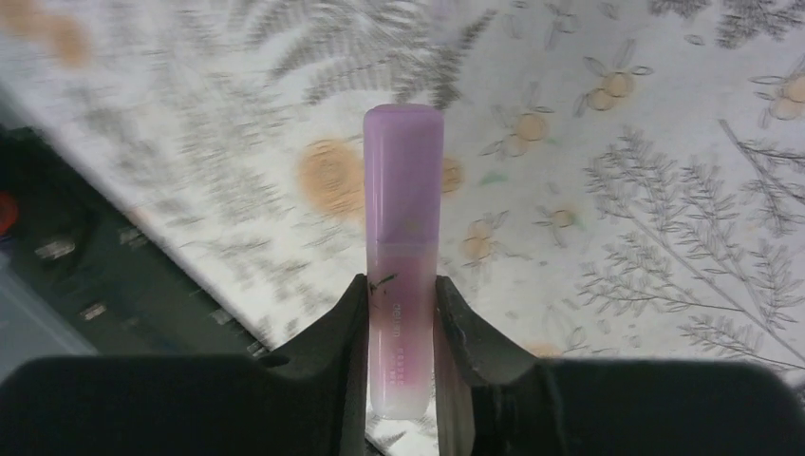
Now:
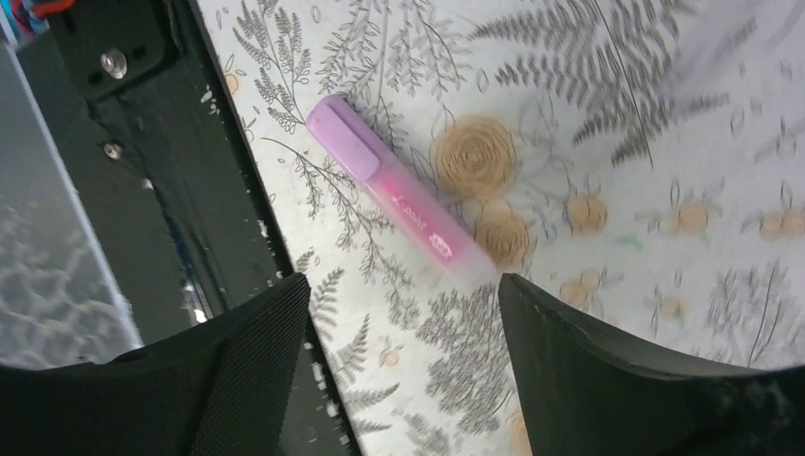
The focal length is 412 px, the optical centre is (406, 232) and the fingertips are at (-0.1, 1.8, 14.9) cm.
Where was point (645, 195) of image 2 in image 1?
[480, 132]
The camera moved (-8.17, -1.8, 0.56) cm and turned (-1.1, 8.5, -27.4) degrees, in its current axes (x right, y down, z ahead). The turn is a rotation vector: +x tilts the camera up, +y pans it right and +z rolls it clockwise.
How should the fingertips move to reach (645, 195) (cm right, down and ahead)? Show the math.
Match in image 1: (480, 132)
Lens distortion: small
Corrected for the turn = (480, 132) rotated by (1.1, -8.5, 27.4) degrees = (459, 157)
Disparity in x = 459 - 645 = -186 px
Pixels from centre = 459 - 406 = 53 px
Depth = (focal length * move right - pixels from centre * move ahead) / disparity = (412 * (-8.17) - 53 * 0.56) / (-186) = (-3366.04 - 29.68) / (-186) = -3395.72 / (-186) = 18.3 cm
Right of the camera ~ 10.8 cm
Down from the camera ~ -1.7 cm
From the fingertips = (right, down, depth) - fingertips = (10.8, -1.7, 18.3) - (-0.1, 1.8, 14.9) = (10.9, -3.5, 3.4) cm
If I closed now, would that point be between the fingertips? no
